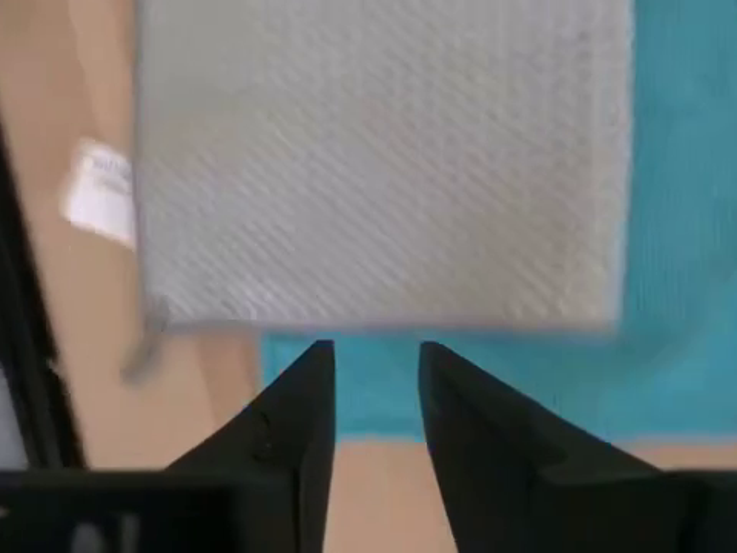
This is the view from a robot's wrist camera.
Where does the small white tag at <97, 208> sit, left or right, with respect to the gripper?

left

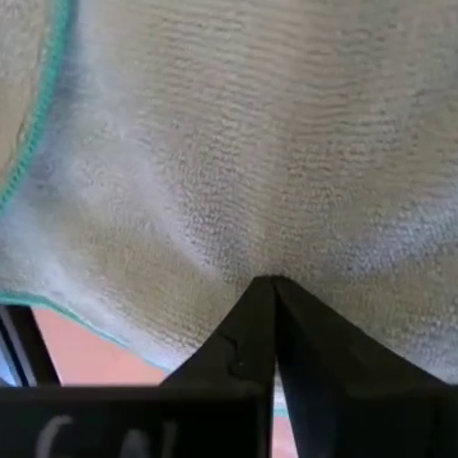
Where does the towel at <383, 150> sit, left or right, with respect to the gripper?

right

